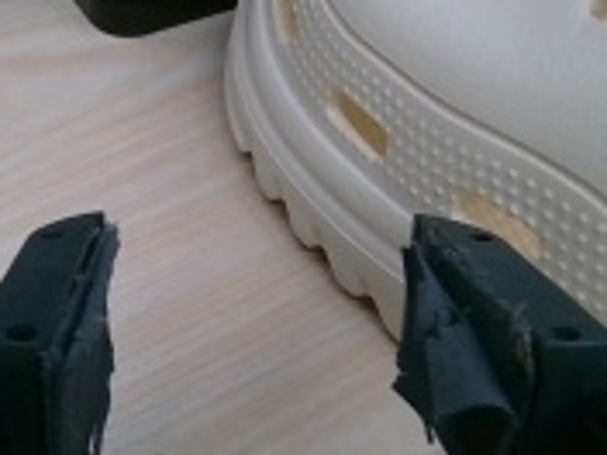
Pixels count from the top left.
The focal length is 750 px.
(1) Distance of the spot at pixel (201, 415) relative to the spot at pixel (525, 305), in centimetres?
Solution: From the spot at pixel (525, 305) to the spot at pixel (201, 415) it is 8.8 centimetres.
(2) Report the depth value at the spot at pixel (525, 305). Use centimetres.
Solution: The spot at pixel (525, 305) has a depth from the camera of 8.3 centimetres.
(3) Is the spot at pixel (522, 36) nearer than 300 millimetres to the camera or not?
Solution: yes
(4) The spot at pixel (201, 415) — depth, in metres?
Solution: From the viewpoint of this photo, the spot at pixel (201, 415) is 0.152 metres away.
